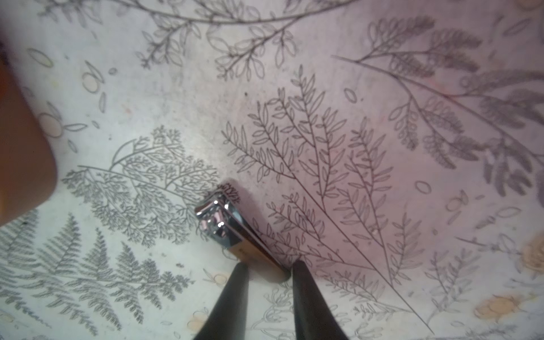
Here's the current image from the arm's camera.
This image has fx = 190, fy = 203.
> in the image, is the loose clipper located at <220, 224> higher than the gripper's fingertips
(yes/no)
Yes.
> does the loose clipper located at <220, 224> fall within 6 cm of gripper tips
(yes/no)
Yes.
